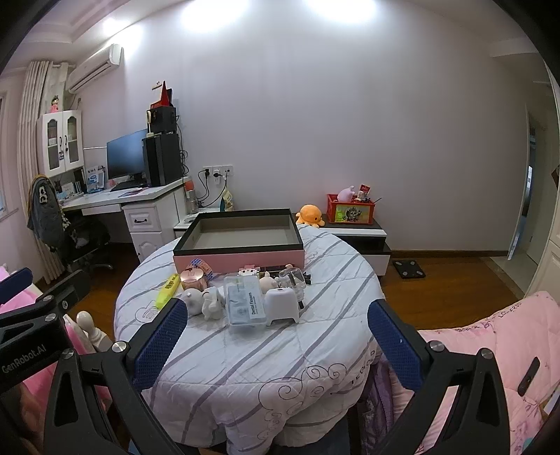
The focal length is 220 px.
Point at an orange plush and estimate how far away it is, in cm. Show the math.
Location: (310, 215)
Opposite edges: (296, 213), (322, 217)
Apparent size = sqrt((322 - 296)^2 + (217 - 213)^2) = 26 px
Real size: about 17.0 cm
Distance from the camera = focal length * real size / apparent size = 220 * 17.0 / 26 = 143.8 cm
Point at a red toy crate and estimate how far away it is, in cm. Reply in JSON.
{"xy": [350, 209], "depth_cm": 142.2}
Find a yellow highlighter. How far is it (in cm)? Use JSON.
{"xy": [166, 291], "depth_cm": 36.2}
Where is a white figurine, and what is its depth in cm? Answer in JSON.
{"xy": [213, 302], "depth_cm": 30.9}
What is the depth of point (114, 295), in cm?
131.4
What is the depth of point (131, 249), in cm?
196.8
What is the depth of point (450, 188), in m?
1.450
